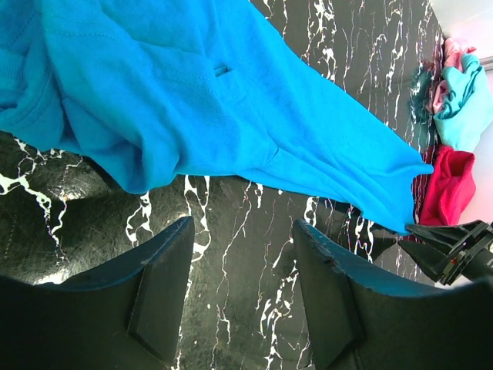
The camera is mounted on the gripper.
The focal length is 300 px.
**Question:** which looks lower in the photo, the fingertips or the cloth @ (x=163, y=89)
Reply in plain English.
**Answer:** The fingertips are lower in the photo.

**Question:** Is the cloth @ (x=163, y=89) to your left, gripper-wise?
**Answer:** Yes.

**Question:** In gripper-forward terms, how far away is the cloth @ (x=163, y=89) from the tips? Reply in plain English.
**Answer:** The approach depth from the fingertips to the cloth @ (x=163, y=89) is about 8.4 cm.

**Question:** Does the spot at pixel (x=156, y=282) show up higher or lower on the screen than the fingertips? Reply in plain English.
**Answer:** The spot at pixel (x=156, y=282) is lower in the photo.

